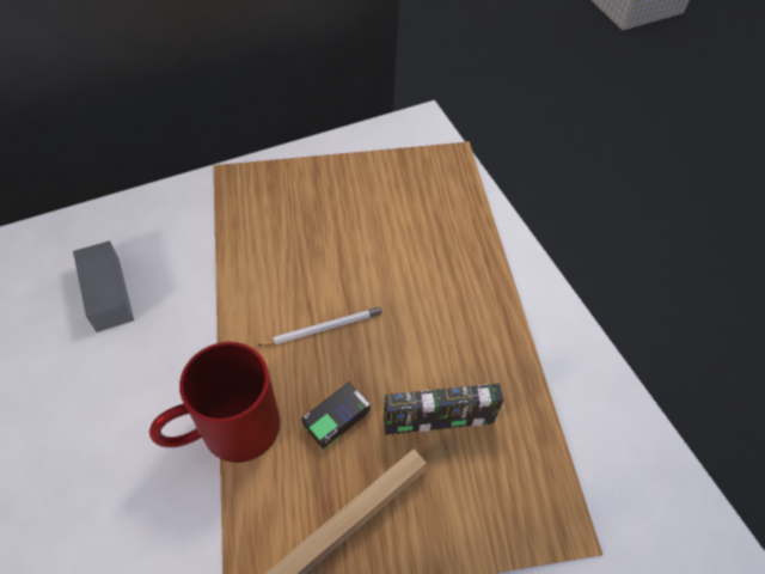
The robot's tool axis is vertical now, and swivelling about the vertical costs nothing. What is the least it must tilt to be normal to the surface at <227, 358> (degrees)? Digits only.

90

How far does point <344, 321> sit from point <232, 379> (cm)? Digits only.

13.0

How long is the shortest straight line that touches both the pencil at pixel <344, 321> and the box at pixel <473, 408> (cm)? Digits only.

10.9

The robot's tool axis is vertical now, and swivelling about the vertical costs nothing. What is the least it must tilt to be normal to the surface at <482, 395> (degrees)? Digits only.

2

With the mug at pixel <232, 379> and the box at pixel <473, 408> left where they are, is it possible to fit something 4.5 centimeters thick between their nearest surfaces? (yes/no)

Yes

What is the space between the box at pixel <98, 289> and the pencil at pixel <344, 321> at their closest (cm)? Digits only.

13.4

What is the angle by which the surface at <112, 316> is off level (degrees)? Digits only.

90

